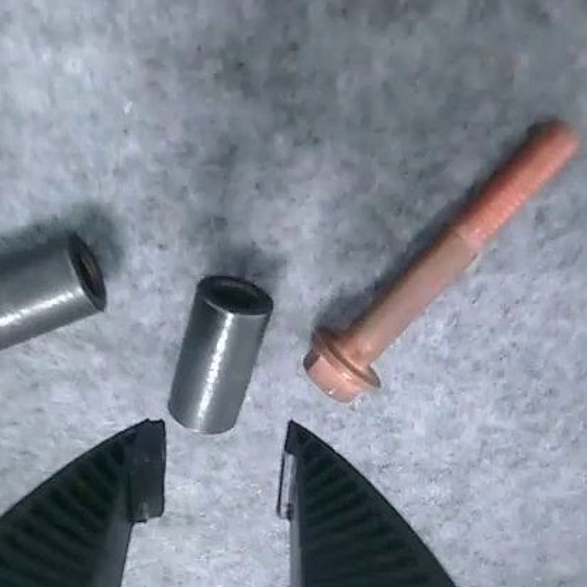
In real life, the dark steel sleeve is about 37 mm long.
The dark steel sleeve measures 17 mm across.
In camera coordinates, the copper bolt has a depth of 141 mm.
